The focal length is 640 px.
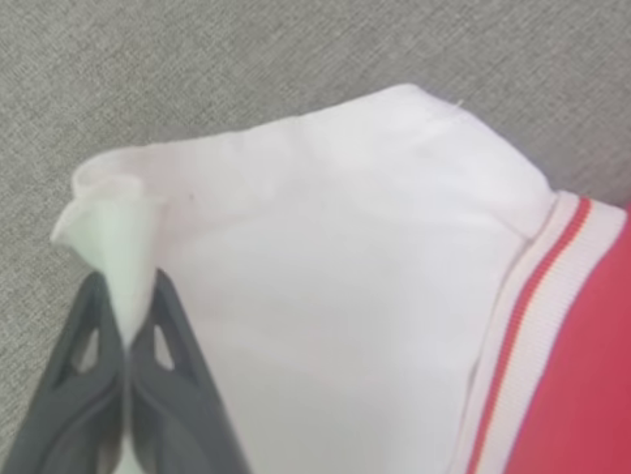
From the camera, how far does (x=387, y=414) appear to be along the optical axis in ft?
0.59

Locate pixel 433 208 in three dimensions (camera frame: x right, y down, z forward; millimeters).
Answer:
(31, -8, 190)

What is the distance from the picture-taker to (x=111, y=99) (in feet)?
0.65

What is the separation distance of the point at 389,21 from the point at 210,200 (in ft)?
0.28

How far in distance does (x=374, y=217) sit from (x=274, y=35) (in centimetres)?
6.9

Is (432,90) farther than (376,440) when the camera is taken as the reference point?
Yes

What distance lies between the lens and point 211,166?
0.18m

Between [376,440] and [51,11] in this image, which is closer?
[376,440]

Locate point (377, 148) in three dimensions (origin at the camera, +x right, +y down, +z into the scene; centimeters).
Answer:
(1.7, -2.5, 19.0)

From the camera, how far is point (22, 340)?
180 mm

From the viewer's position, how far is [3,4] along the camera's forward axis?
0.21 m

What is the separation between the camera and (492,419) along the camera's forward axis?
7.31 inches

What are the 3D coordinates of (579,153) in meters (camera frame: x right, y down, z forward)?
(0.074, -0.024, 0.208)

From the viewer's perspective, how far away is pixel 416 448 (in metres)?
0.18

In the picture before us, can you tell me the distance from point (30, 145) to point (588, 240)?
16.7cm

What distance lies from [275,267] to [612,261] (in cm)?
9.2

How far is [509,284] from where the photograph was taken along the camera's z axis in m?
0.19

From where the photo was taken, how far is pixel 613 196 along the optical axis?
8.13 inches

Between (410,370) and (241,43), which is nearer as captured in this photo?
(410,370)

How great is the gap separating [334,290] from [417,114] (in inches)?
2.19

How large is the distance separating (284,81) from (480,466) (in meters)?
0.12
